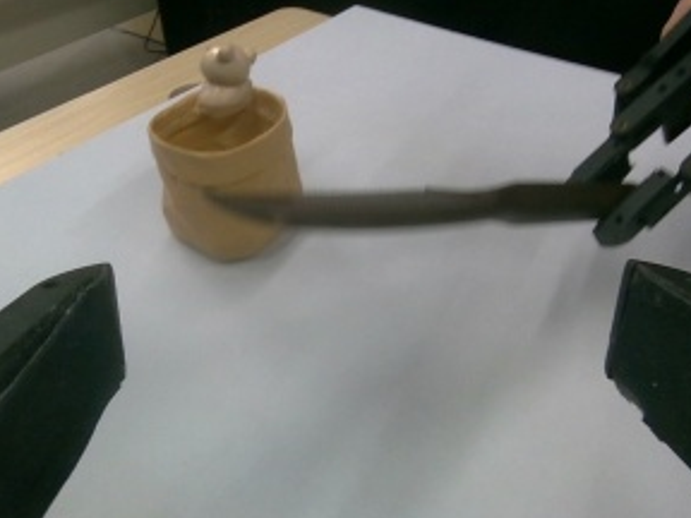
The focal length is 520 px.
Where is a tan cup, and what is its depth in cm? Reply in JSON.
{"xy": [229, 154], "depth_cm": 25.3}
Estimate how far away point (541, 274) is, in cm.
30.6
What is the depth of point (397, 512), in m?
0.209
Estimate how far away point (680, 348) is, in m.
0.074
